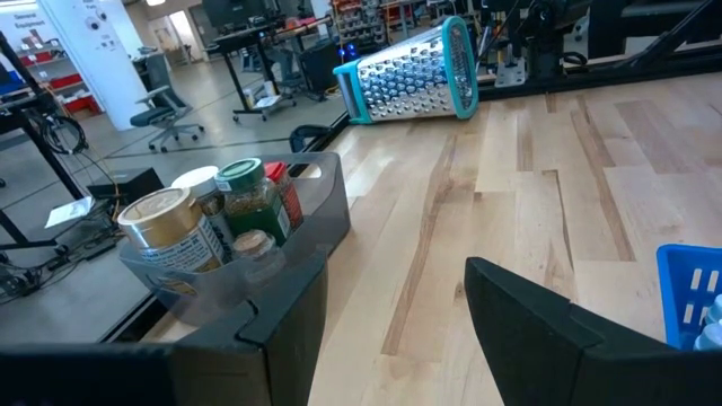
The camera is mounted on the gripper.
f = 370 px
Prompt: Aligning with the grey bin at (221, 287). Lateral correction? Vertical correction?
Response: You'd go 117 millimeters left and 94 millimeters down.

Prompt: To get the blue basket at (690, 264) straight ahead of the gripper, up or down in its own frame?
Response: Go down.

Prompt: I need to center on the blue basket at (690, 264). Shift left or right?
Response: The blue basket at (690, 264)? right.

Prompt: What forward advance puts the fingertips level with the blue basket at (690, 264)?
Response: About 86 millimeters.

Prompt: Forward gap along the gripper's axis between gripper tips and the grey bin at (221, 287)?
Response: I'd say 138 millimeters.

